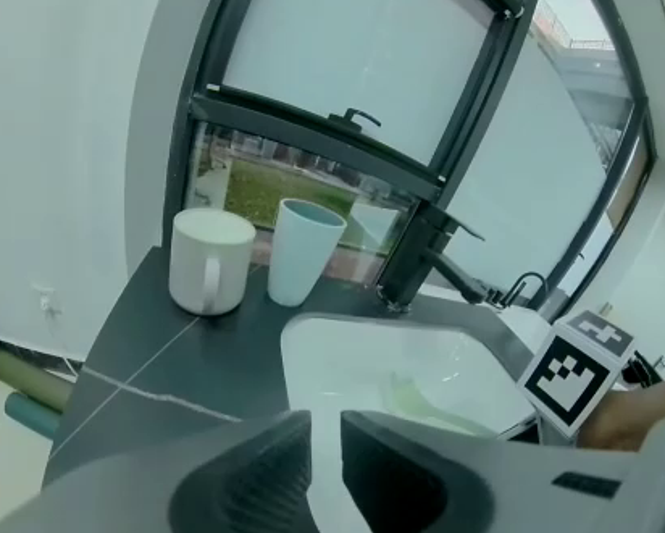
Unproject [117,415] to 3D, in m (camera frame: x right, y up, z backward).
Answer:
(-0.518, -0.344, -0.400)

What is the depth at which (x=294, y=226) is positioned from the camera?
940 millimetres

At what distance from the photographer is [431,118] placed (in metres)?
1.325

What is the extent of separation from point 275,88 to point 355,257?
1117 millimetres

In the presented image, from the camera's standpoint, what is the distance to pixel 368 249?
65.92 inches

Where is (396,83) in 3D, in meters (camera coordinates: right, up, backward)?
(0.349, 1.021, -1.177)

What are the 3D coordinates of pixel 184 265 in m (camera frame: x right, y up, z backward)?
(-0.499, 0.010, -0.751)

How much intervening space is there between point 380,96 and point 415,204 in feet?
2.306

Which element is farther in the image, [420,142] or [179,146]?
[420,142]

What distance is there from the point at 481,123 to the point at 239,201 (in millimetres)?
1592

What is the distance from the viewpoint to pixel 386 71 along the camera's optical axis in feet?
3.721

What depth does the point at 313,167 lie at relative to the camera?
1.314 meters

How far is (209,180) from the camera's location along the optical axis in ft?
3.899

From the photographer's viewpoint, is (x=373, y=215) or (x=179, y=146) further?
(x=373, y=215)

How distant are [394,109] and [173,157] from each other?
1.176m

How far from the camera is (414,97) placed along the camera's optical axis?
1.236 metres

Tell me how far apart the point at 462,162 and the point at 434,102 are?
0.432 m

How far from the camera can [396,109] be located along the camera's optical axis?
1.255 metres

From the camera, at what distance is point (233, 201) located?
129.1 centimetres

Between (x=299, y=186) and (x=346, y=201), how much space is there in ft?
0.970

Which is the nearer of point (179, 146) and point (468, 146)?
point (179, 146)
